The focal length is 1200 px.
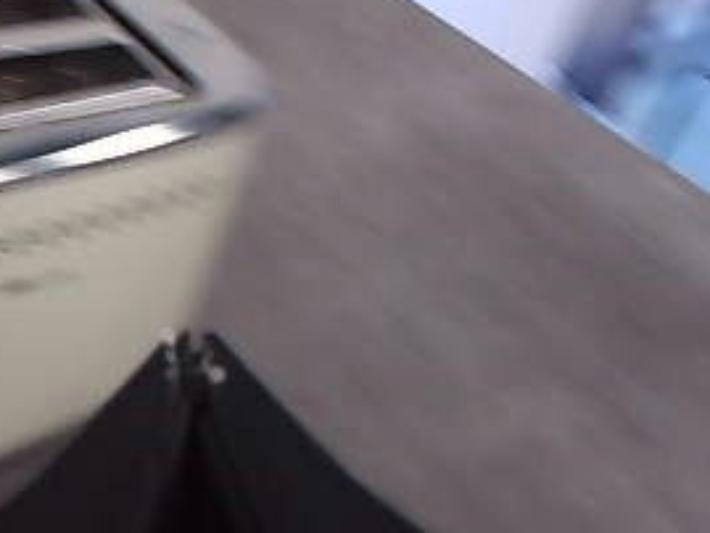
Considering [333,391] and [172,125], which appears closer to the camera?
[172,125]

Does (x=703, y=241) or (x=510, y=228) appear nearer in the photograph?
(x=510, y=228)

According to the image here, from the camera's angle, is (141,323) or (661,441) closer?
(141,323)

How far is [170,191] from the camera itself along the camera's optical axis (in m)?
0.469

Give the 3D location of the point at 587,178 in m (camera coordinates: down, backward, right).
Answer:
(-0.067, -0.926, 0.172)

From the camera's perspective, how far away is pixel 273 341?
2.173 feet

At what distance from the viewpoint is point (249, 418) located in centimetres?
11.1

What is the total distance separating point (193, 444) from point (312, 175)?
0.701 meters

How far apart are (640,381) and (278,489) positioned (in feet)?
2.197

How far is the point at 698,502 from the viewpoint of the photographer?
675 millimetres

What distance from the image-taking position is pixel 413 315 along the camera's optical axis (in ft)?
2.368

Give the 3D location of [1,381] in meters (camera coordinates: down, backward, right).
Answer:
(0.046, -0.469, -0.140)

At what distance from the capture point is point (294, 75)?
36.07 inches

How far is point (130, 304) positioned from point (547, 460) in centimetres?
26.3

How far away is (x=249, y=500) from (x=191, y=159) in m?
0.379

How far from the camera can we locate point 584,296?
0.795 m

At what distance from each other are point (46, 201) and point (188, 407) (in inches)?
12.65

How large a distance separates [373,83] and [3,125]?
1.836 feet

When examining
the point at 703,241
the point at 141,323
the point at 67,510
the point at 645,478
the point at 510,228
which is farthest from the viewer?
the point at 703,241

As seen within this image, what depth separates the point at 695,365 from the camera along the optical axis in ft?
2.541

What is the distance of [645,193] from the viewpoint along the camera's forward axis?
0.935 meters

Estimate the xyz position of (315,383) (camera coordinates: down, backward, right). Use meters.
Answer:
(0.062, -0.647, -0.021)

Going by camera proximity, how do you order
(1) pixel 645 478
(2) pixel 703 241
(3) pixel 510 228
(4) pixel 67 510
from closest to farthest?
(4) pixel 67 510 < (1) pixel 645 478 < (3) pixel 510 228 < (2) pixel 703 241
